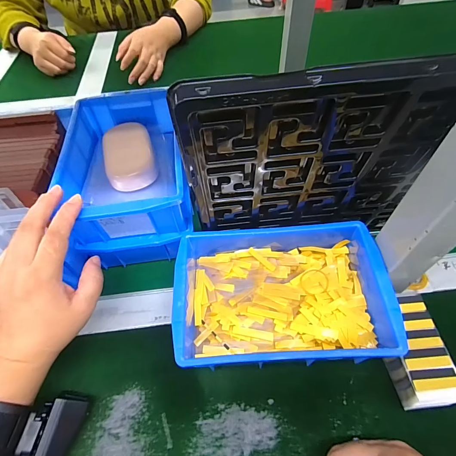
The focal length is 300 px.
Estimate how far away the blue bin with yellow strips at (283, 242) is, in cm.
30.8
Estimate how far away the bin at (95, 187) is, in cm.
34.9
